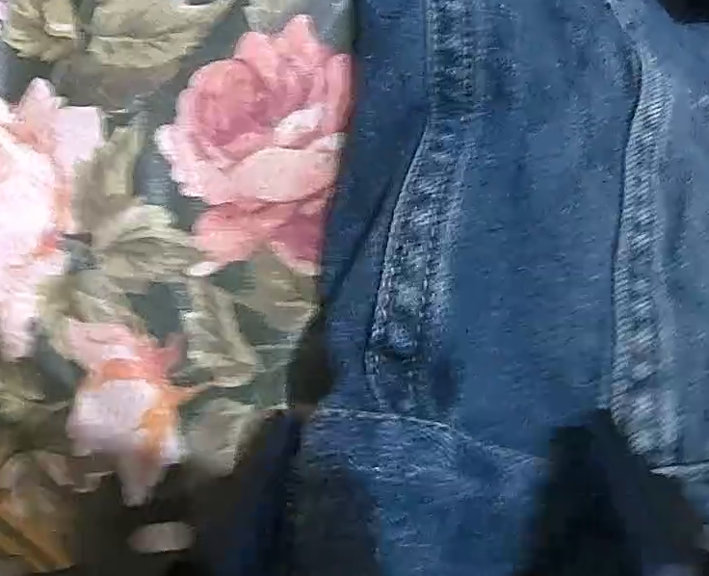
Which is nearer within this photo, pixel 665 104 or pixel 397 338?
pixel 397 338

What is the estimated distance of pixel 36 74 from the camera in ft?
0.36

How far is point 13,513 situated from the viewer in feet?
0.33

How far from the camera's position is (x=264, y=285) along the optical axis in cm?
12.1

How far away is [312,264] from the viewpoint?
0.405 feet

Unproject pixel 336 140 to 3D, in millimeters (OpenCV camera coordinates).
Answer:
(-4, -33, 131)

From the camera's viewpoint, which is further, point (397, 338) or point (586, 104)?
point (586, 104)

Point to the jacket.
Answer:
[683,195]

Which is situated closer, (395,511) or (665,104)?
(395,511)

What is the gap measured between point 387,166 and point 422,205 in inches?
0.47

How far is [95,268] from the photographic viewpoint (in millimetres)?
112

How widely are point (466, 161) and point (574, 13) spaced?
0.06 meters

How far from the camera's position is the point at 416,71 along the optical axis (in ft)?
0.41

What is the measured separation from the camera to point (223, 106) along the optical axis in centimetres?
12.3

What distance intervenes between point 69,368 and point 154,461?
2.5cm

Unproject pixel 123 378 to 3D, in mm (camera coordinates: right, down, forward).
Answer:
(-46, 18, 110)

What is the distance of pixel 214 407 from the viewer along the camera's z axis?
0.11 m

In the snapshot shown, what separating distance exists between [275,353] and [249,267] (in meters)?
0.02
